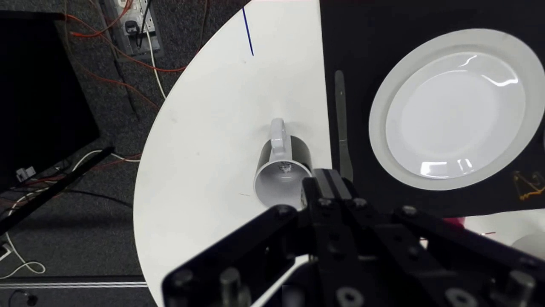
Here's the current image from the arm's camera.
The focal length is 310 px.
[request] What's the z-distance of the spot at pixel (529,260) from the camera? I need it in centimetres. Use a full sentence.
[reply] The depth of the spot at pixel (529,260) is 9.9 cm.
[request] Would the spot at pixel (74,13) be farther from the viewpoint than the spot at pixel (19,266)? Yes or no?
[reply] no
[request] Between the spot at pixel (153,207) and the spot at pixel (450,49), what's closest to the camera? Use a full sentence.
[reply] Of the spot at pixel (153,207) and the spot at pixel (450,49), the shallower in depth is the spot at pixel (450,49).
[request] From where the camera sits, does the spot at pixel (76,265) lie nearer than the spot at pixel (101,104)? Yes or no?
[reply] no
